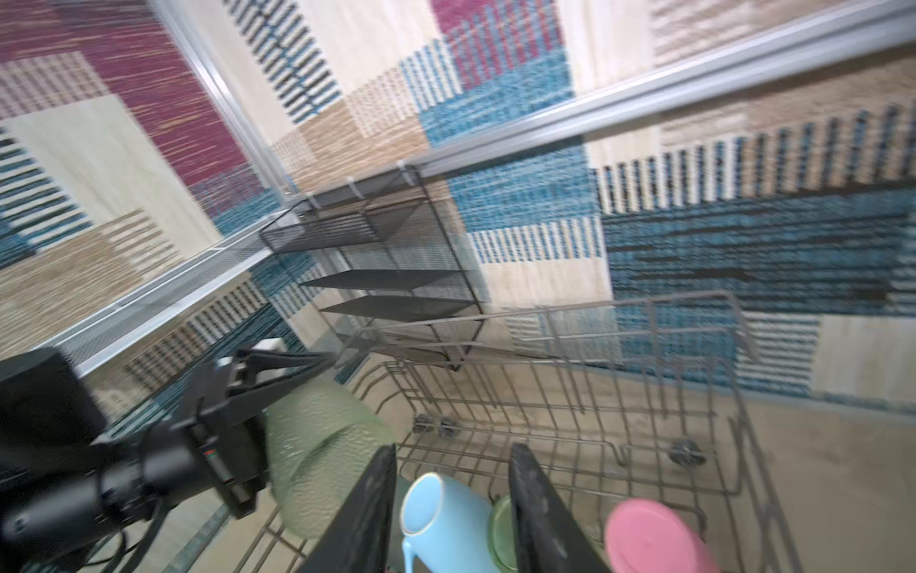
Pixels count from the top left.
Give the lateral move that would center the gripper on the yellow-green dimpled plastic tumbler. Use m. Count right as positive.
-0.081
Would the hand remain short of the yellow-green dimpled plastic tumbler following a 0.04 metres forward move along its axis? Return a boolean.
True
